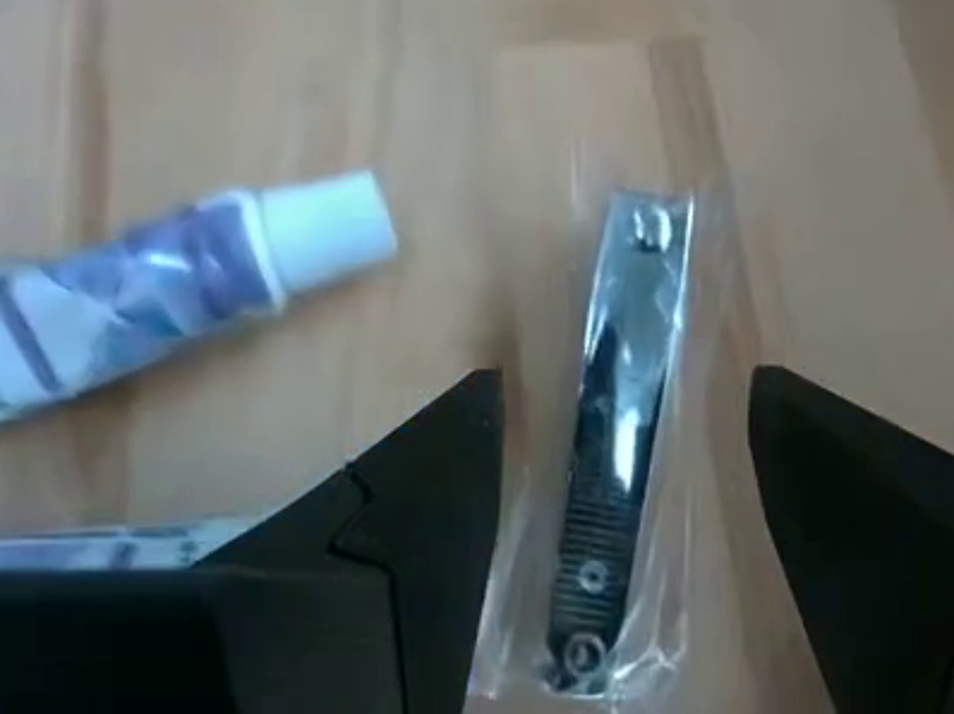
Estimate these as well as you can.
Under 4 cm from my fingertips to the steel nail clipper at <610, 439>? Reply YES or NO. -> YES
